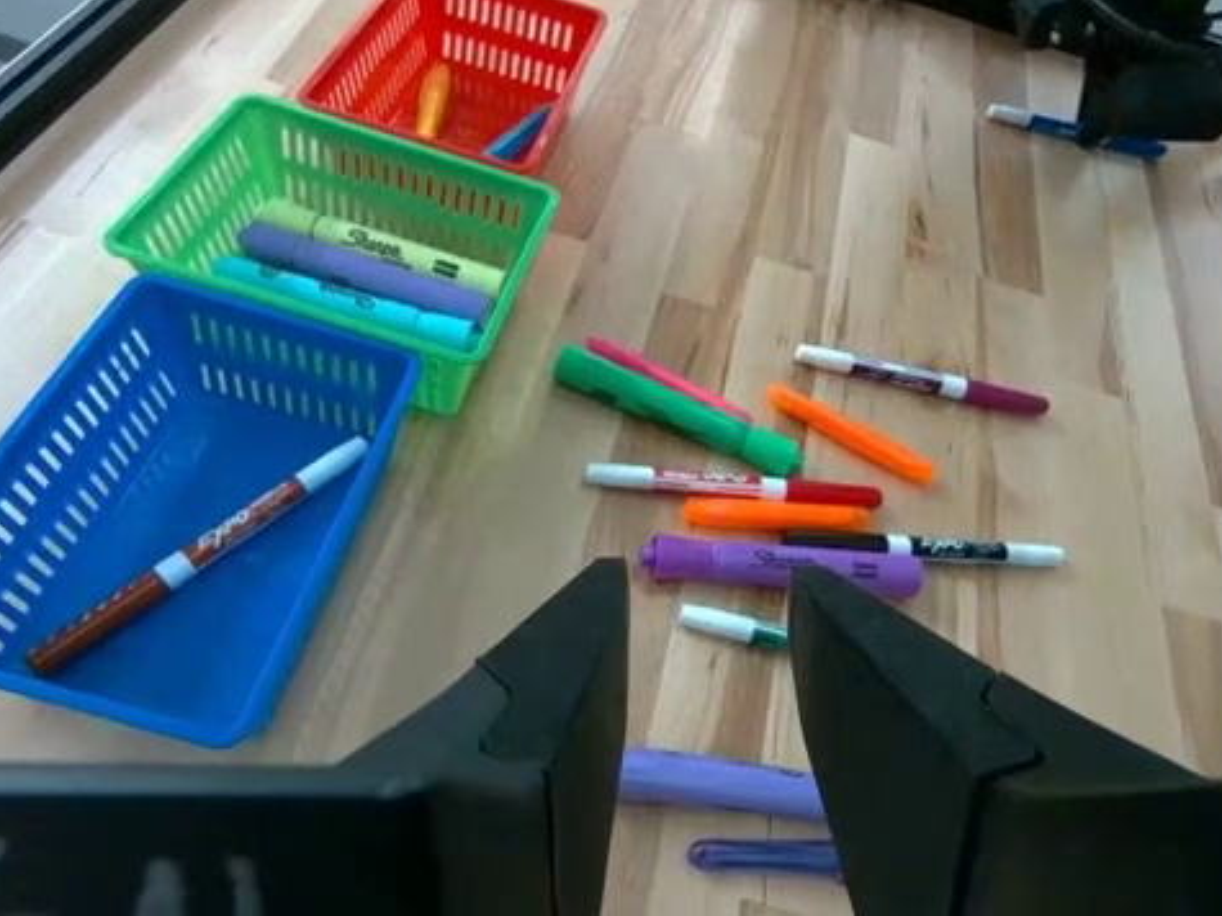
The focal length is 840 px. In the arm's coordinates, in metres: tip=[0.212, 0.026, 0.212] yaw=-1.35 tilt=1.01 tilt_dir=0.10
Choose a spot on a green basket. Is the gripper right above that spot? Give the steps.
Green basket: at (168, 219)
Spot straight below the gripper: (563, 901)
Gap right in the image ~ -0.184 m
Gap up in the image ~ 0.235 m
Image right, in the arm's axes = (cos(yaw), sin(yaw)) = (cos(-1.35), sin(-1.35)) = (0.219, -0.976)
Image up, in the arm's axes = (-sin(yaw), cos(yaw)) = (0.976, 0.219)
Move = gap right * image right + gap up * image up = -0.184 * (0.219, -0.976) + 0.235 * (0.976, 0.219) = (0.189, 0.231) m
Goal = tip + move = (0.212, 0.026) + (0.189, 0.231) = (0.401, 0.257) m
Distance to move = sqrt(0.189**2 + 0.231**2) = 0.298 m
Lined up (within 0.02 m)? 0.298 >= 0.02, so no
